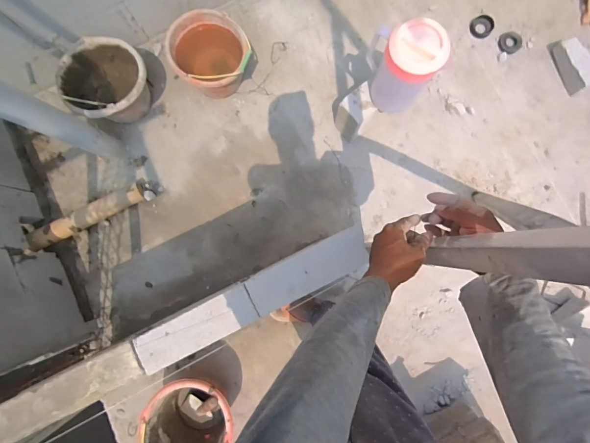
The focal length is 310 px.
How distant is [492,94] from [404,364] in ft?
3.737

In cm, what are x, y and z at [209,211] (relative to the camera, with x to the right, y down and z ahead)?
(-34.4, -3.8, 126.5)

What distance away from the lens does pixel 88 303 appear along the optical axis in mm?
1229

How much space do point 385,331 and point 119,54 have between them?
144.7 cm

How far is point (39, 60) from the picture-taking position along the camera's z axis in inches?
42.48

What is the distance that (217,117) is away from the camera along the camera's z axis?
1.295m

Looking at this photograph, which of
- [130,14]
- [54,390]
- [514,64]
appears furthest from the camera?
[514,64]

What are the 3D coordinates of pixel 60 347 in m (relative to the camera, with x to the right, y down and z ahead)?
(-0.803, 0.430, 1.075)

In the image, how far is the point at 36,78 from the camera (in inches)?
40.50

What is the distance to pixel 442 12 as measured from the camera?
1318 mm

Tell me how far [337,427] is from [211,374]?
112.5 centimetres

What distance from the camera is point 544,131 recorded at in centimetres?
126.6

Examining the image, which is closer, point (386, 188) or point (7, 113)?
point (7, 113)

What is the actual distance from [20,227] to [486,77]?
1.891 metres

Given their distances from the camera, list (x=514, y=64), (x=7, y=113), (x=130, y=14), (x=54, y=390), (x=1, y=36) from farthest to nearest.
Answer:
(x=514, y=64) > (x=130, y=14) > (x=1, y=36) > (x=7, y=113) > (x=54, y=390)

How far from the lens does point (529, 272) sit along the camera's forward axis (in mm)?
288

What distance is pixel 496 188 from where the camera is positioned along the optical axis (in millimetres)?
1263

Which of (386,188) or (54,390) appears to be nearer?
(54,390)

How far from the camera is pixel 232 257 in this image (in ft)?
4.101

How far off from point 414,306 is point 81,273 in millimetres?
1332

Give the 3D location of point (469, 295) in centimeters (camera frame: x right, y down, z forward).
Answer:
(25.3, 10.8, 45.6)

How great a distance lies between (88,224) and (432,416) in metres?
1.473

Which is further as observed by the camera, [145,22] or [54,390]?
[145,22]
